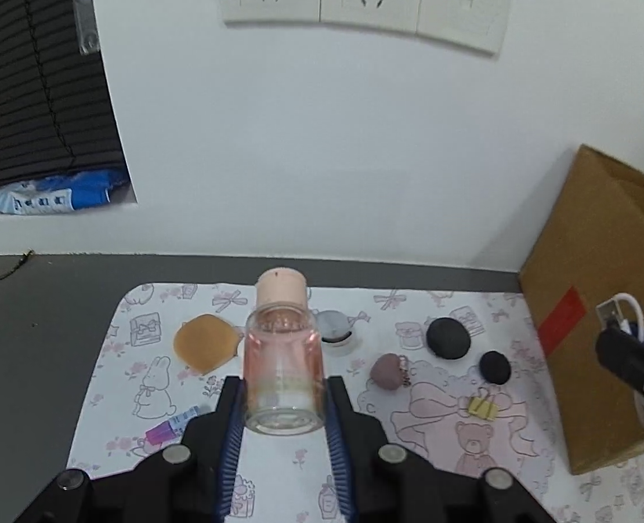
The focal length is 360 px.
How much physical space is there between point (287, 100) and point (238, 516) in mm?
375

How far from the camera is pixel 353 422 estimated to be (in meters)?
0.090

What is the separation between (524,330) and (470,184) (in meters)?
0.196

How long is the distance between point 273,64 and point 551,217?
0.369 m

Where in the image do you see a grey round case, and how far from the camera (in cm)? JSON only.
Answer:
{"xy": [333, 325], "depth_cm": 36.6}

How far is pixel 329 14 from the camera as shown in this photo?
9.95 inches

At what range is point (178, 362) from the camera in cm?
33.3

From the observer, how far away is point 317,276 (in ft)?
1.432

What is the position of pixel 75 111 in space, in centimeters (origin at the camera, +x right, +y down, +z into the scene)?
(-29.1, -19.3, 32.8)

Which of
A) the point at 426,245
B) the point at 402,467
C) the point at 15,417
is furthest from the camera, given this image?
the point at 426,245

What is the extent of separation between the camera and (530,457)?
280 millimetres

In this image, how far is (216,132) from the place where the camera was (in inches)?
13.11

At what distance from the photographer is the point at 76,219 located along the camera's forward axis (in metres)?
0.392

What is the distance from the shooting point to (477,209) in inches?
15.97

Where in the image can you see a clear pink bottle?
(281, 370)

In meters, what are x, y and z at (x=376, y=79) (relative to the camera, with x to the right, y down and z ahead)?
(0.054, -0.170, 0.300)

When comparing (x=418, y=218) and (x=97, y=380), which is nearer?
(x=97, y=380)

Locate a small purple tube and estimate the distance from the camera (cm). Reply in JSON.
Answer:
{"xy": [170, 426], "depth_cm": 26.8}

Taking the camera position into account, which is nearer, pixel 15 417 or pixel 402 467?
pixel 402 467

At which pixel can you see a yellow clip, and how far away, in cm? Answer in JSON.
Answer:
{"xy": [481, 406], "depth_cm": 31.4}

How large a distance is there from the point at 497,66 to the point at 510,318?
0.301 metres

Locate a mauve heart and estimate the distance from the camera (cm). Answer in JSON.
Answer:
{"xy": [387, 372], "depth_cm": 32.8}
